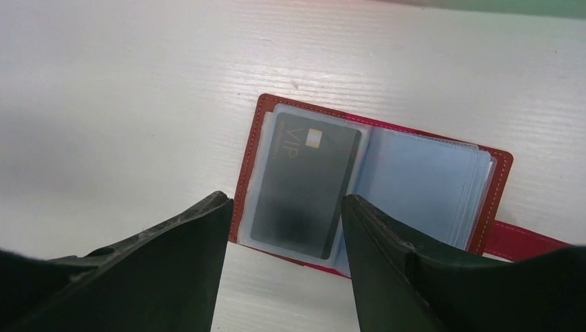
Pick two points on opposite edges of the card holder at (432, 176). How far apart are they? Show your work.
True size: about 16.0 cm
Edge pixels: (241, 168), (489, 229)
Size in pixels = sqrt((489 - 241)^2 + (229 - 168)^2) = 255 px
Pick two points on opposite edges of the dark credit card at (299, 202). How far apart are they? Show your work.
True size: about 8.6 cm
Edge pixels: (288, 249), (320, 121)
Size in pixels = sqrt((320 - 288)^2 + (249 - 121)^2) = 132 px
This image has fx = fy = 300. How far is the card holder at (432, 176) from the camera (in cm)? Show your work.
Distance from the camera = focal length * true size / size in pixels = 300 * 16.0 / 255 = 18.8 cm
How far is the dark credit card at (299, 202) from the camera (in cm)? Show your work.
Distance from the camera = focal length * true size / size in pixels = 300 * 8.6 / 132 = 19.5 cm
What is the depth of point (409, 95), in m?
0.184
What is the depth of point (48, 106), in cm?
22.9
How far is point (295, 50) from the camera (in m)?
0.194
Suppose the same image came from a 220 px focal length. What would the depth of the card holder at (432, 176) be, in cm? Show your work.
Distance from the camera = focal length * true size / size in pixels = 220 * 16.0 / 255 = 13.8 cm
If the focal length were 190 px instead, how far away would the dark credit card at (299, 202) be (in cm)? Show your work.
Distance from the camera = focal length * true size / size in pixels = 190 * 8.6 / 132 = 12.4 cm
